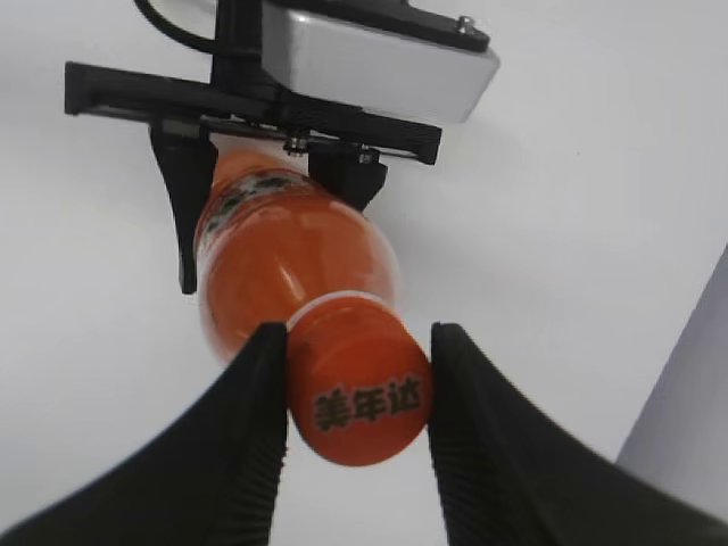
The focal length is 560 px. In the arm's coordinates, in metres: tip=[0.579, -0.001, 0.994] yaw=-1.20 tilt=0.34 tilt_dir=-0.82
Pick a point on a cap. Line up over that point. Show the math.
Cap: pixel (358, 393)
Where the gripper would land: (361, 368)
Offset right in the image ≈ -0.005 m
Offset up in the image ≈ 0.002 m
Image right, in the arm's axes = (cos(yaw), sin(yaw)) = (cos(-1.20), sin(-1.20)) = (0.362, -0.932)
Image up, in the arm's axes = (-sin(yaw), cos(yaw)) = (0.932, 0.362)
Move = offset right × image right + offset up × image up = -0.005 × (0.362, -0.932) + 0.002 × (0.932, 0.362) = (0.000, 0.005) m
Goal = tip + move = (0.579, -0.001) + (0.000, 0.005) = (0.579, 0.004) m
Length of the move = √(0.000² + 0.005²) = 0.005 m
Lined up to begin with (within 0.02 m)? 0.005 < 0.02, so yes
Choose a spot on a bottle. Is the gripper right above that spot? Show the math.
Bottle: pixel (286, 251)
Where the gripper would land: (361, 368)
Offset right in the image ≈ -0.008 m
Offset up in the image ≈ 0.017 m
Image right, in the arm's axes = (cos(yaw), sin(yaw)) = (cos(-1.20), sin(-1.20)) = (0.362, -0.932)
Image up, in the arm's axes = (-sin(yaw), cos(yaw)) = (0.932, 0.362)
Move = offset right × image right + offset up × image up = -0.008 × (0.362, -0.932) + 0.017 × (0.932, 0.362) = (0.013, 0.014) m
Goal = tip + move = (0.579, -0.001) + (0.013, 0.014) = (0.592, 0.013) m
Length of the move = √(0.013² + 0.014²) = 0.019 m
Lined up (within 0.02 m)? 0.019 < 0.02, so yes
